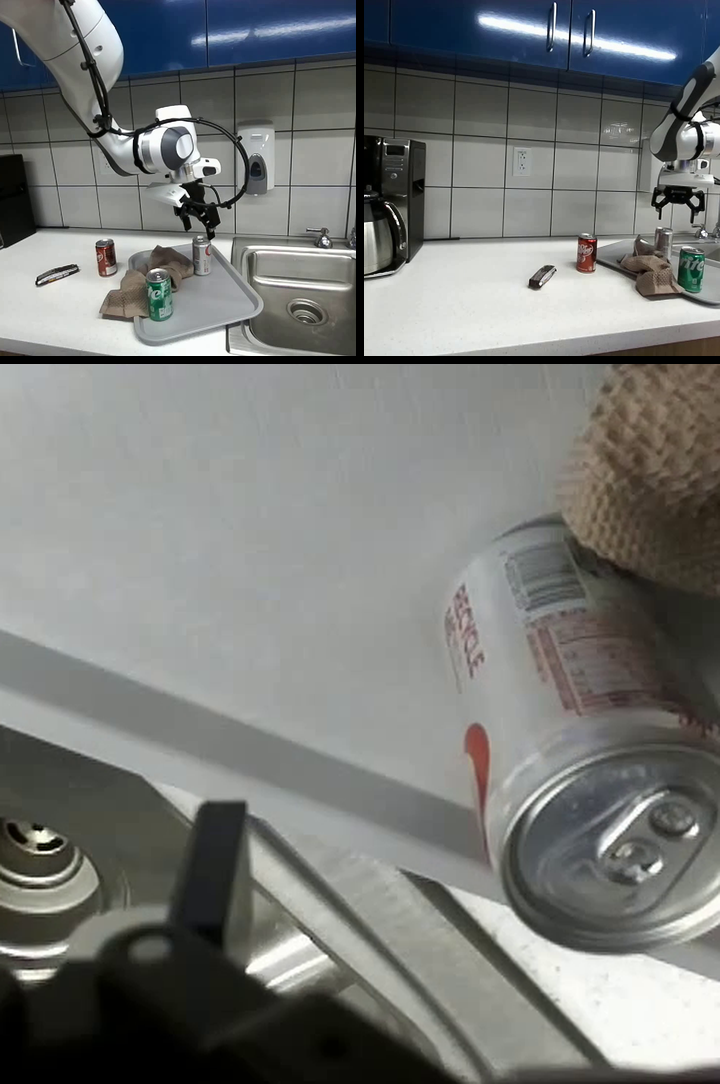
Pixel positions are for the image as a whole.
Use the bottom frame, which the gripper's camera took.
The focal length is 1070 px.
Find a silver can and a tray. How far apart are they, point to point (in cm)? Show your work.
Silver can: at (615, 737), depth ≈ 20.3 cm
Tray: at (122, 450), depth ≈ 27.2 cm
Offset in the image plane ≈ 12.9 cm
Depth offset = 27.2 - 20.3 = 6.9 cm
Straight-line distance = sqrt(offset in the image plane^2 + depth offset^2) = sqrt(12.9^2 + 6.9^2) = 14.6 cm
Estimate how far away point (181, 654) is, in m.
0.30
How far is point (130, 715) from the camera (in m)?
0.30
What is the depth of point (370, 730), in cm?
31.8
